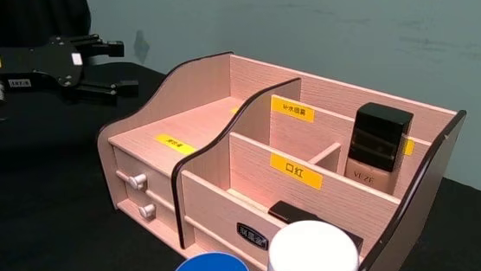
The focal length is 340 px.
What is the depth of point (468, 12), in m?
0.383
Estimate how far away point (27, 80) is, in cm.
34.0
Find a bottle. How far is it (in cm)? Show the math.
Position in the image: (381, 126)
Edge pixels: (351, 140), (403, 153)
Apparent size = √((403 − 351)² + (153 − 140)²) = 54 px
Actual size ≈ 4.0 cm
Distance from the camera = focal length × actual size / apparent size = 340 × 4.0 / 54 = 25.2 cm
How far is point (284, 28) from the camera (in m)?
0.552
